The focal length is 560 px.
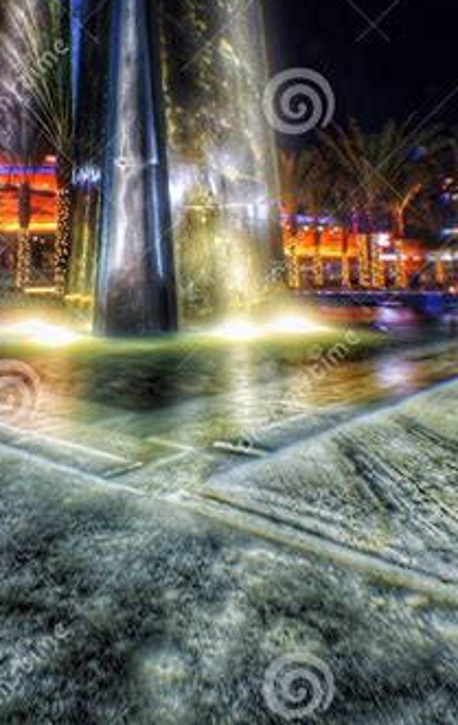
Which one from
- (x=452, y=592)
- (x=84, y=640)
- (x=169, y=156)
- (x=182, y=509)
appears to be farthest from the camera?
(x=169, y=156)

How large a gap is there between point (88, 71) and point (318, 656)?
34.2 ft

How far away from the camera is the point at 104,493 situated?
8.33 ft

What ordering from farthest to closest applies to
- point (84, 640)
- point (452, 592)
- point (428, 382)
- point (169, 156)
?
point (169, 156)
point (428, 382)
point (452, 592)
point (84, 640)

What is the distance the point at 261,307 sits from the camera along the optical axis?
34.7ft

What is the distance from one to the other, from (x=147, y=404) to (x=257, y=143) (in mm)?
8045

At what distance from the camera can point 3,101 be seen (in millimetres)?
19466

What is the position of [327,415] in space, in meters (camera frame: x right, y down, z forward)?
(0.62, 0.29, 4.04)

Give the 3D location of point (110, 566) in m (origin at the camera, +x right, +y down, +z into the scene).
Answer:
(-0.42, 0.65, 1.97)

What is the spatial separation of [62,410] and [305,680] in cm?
272

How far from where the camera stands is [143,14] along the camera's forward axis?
330 inches

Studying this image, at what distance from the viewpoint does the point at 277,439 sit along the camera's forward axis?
133 inches

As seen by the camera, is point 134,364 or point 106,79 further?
point 106,79

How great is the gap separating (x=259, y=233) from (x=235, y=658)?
9690 mm

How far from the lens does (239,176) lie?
1009 cm

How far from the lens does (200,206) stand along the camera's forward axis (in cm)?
922

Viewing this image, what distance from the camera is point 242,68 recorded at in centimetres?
1028

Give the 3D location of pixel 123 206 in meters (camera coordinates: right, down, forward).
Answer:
(-1.74, -2.58, 8.57)

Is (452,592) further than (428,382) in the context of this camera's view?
No

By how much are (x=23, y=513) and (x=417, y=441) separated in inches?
89.4

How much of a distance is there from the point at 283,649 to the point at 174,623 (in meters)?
0.30

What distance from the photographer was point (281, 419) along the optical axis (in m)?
3.85

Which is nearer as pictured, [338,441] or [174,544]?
[174,544]
